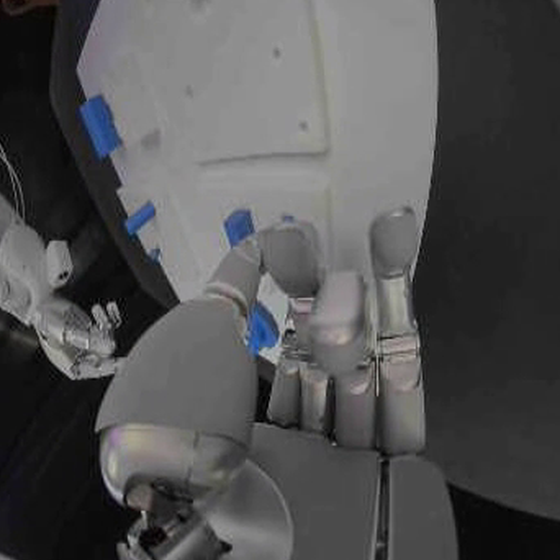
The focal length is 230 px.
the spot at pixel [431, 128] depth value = 3.0 inches
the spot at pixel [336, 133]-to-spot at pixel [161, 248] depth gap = 7.2 inches
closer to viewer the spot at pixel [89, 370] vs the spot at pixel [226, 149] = the spot at pixel [226, 149]
